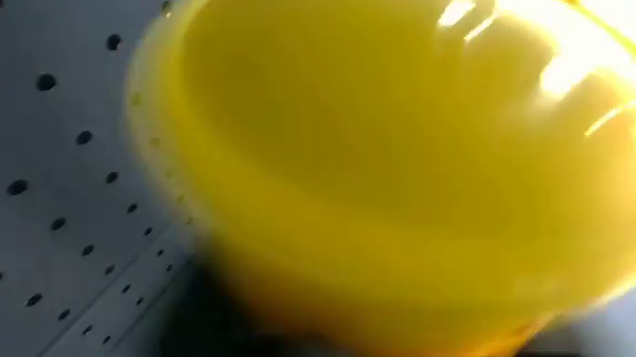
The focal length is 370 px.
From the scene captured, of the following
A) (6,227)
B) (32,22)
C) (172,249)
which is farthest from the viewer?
(172,249)

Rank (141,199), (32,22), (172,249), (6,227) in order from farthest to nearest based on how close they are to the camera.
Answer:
(172,249)
(141,199)
(6,227)
(32,22)

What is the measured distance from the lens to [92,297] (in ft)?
0.623

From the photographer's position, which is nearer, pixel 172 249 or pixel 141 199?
pixel 141 199

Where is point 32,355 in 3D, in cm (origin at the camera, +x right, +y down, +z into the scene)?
(-13.6, 8.4, 17.2)

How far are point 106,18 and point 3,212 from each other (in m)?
0.079

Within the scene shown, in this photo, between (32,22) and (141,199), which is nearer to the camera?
(32,22)

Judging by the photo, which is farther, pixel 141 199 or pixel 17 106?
pixel 141 199

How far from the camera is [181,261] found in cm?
24.7

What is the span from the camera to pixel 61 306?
6.88 inches

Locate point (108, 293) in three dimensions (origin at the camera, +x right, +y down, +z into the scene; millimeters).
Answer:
(-115, 64, 200)

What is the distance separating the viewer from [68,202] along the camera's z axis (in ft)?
0.498

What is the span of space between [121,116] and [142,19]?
41 millimetres

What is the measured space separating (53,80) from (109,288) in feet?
0.400

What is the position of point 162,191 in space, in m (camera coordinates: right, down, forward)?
(-0.084, 0.007, 0.198)

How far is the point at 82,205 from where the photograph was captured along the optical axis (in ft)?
0.520

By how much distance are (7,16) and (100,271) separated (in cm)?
12.8

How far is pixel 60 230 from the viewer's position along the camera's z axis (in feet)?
0.507

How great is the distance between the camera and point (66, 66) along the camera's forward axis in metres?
0.126

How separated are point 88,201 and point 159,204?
0.043 m

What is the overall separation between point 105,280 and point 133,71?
11.4 centimetres

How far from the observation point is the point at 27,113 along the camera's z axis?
0.121 m

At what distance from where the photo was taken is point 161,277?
0.773ft
